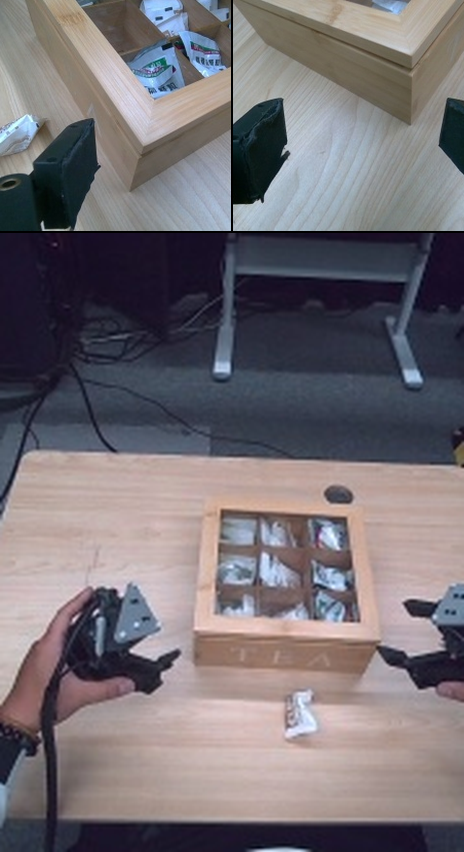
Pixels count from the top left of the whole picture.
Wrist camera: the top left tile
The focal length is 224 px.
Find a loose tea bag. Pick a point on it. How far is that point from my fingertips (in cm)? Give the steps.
Where the fingertips would meet: pixel (167, 129), depth ≈ 11.2 cm
Loose tea bag: pixel (6, 136), depth ≈ 17.6 cm
Forward = object depth - fingertip depth = 17.6 - 11.2 = 6.4 cm
Right of the fingertips ≈ -12.2 cm
Down from the fingertips ≈ 0.9 cm
Straight-line distance = sqrt(forward^2 + right^2 + down^2) = sqrt(6.4^2 + (-12.2)^2 + 0.9^2) = 13.8 cm
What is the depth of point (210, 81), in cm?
15.6
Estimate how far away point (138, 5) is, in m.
0.23
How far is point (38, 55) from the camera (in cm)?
26.3
